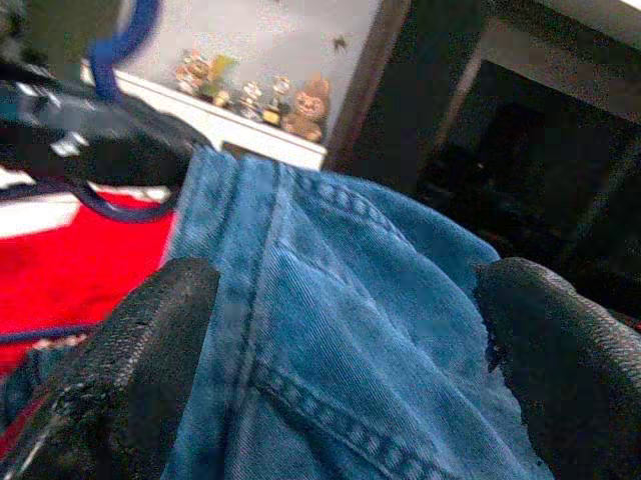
**what is distance of the spot at pixel (240, 340) to the camera
(Unit: m)**
0.139 m

**In three-dimensional space, how far apart are the spot at pixel (240, 340) and the spot at pixel (560, 305)? (Unit: m)**
0.099 m

**Give the depth of the spot at pixel (171, 383) relative to the camera. (Unit: m)**
0.074 m

**How far into the scene is the spot at pixel (268, 201), counting from the camera? (Unit: m)**
0.166 m

**Please tell me the depth of the spot at pixel (578, 304) as seen from the camera. (Unit: m)**
0.074 m

**please estimate depth for the spot at pixel (34, 287)
(Unit: m)**
0.348 m

